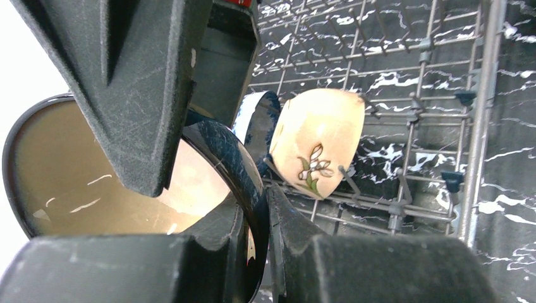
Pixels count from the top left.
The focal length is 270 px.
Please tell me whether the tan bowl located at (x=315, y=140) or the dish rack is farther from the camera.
As for the tan bowl located at (x=315, y=140) and the dish rack, the farther away is the dish rack.
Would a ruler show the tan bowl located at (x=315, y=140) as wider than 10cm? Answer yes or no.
No
